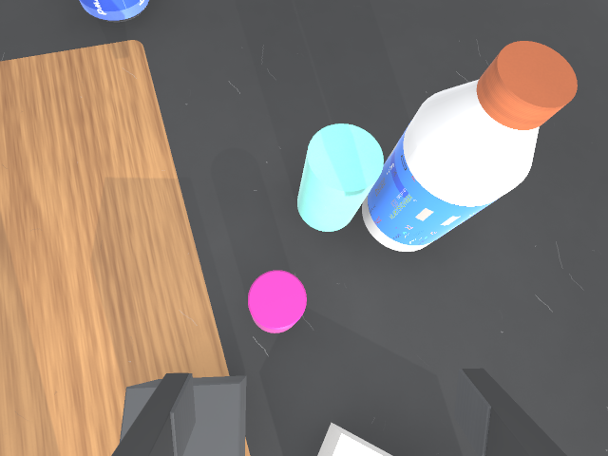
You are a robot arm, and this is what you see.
Input: Identify whichever of the cylinder at pixel (276, 300) and the bottle at pixel (467, 147) lies farther from the camera.
Output: The cylinder.
Input: Please report the distance between the lens and pixel (205, 390). No need to be exact.
Output: Roughly 0.16 m.
Input: Which of these is closer to the viewer: pixel (165, 334) or the cube at pixel (210, 412)?
Output: The cube at pixel (210, 412).
Input: Could you work out the distance between the bottle at pixel (467, 147) and the cylinder at pixel (276, 300)? No need to be exact.
Output: Roughly 0.12 m.
Input: How far is pixel (381, 440) from where the picture was taken? No need to be exact.
Output: Roughly 0.20 m.
Input: Give the depth of pixel (357, 187) relative to the camera. No need to be exact.
Output: Roughly 0.18 m.
Input: which is nearer, pixel (26, 224) or pixel (33, 63)
Output: Pixel (26, 224).
Input: What distance is pixel (226, 156) from the camera at? No need to be exact.
Output: Roughly 0.25 m.
